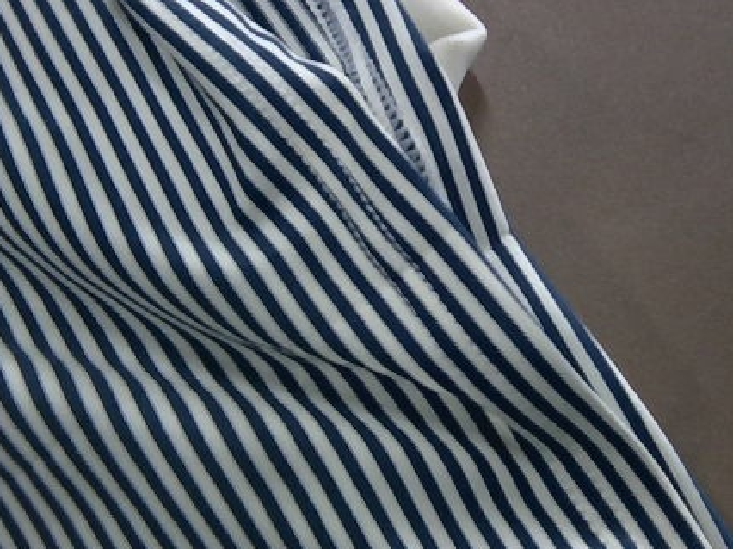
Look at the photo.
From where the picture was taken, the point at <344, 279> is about 18 centimetres away.
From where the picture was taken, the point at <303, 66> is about 19 centimetres away.
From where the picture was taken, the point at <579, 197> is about 19 centimetres away.
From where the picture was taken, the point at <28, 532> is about 19 centimetres away.
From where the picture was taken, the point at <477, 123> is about 20 centimetres away.
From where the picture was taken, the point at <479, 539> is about 17 centimetres away.
